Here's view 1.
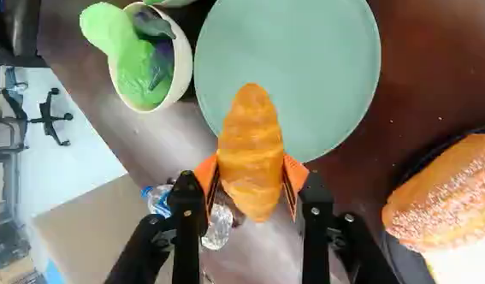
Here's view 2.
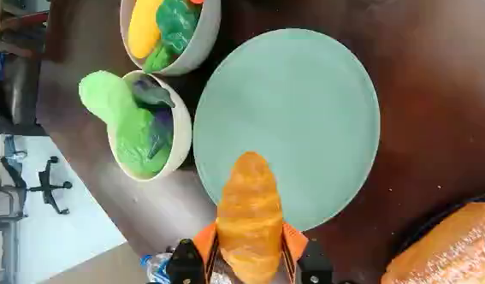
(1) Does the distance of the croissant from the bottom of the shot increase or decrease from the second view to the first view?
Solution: Increase.
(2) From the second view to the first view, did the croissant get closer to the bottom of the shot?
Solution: No.
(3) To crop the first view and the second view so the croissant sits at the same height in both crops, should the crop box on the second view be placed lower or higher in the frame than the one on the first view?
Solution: Lower.
